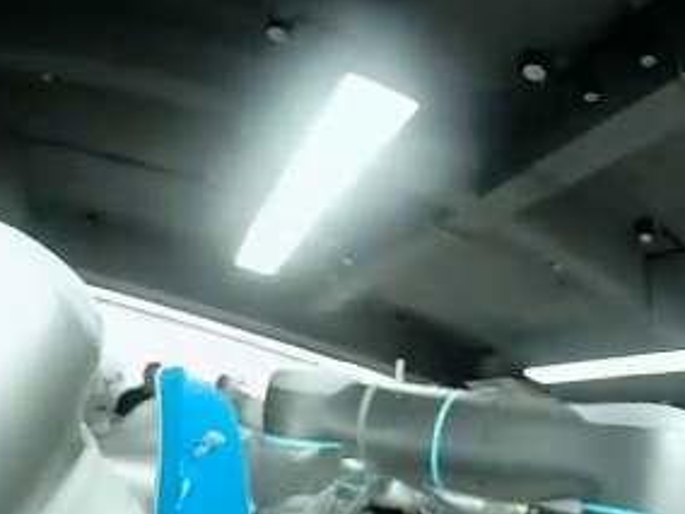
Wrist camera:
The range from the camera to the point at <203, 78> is 242.9 centimetres.
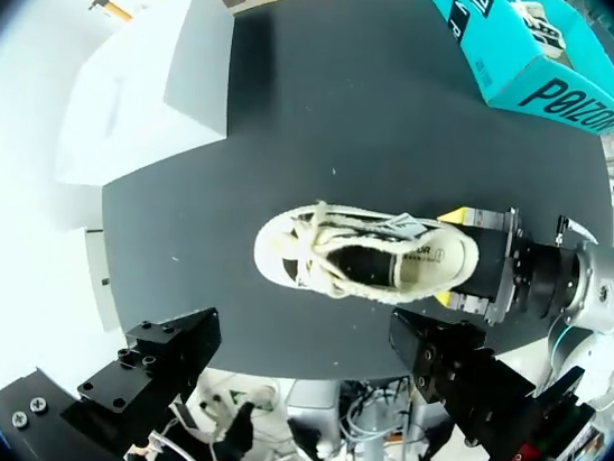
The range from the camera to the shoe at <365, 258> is 23.3 centimetres.
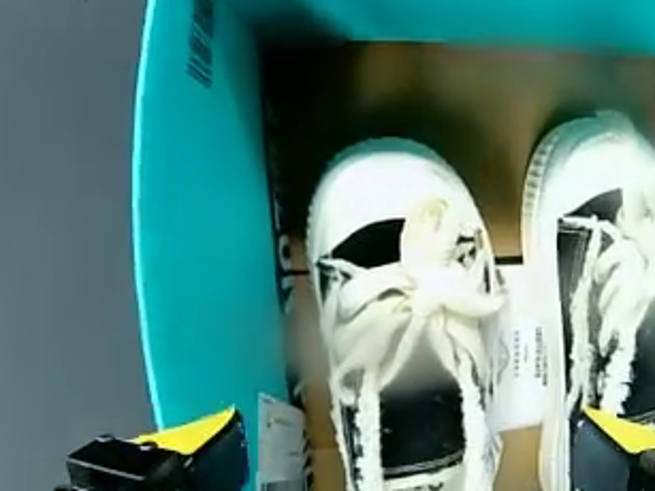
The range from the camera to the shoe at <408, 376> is 17.7 centimetres.
